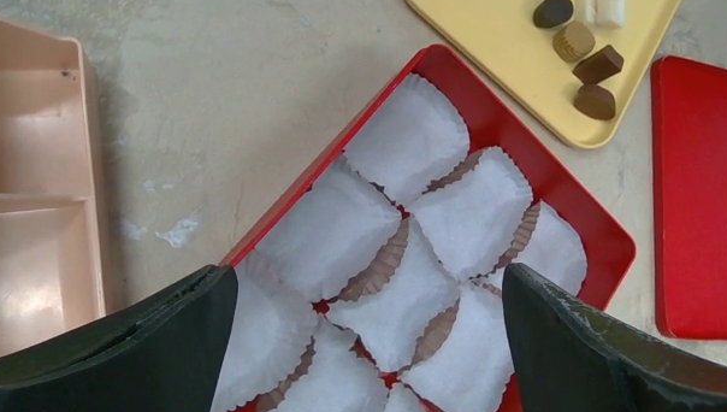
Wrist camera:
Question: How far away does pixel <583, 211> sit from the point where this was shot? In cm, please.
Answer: Around 34.8 cm.

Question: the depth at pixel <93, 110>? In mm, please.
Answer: Pixel <93, 110> sits about 286 mm away.

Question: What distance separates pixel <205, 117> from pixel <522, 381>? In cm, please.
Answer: It's about 25.9 cm.

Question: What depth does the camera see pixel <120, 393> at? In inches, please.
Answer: Close to 3.5 in.

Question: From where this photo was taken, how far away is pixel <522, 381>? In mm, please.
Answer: It's roughly 125 mm from the lens.

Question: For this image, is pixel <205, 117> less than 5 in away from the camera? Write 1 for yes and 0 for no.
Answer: 0

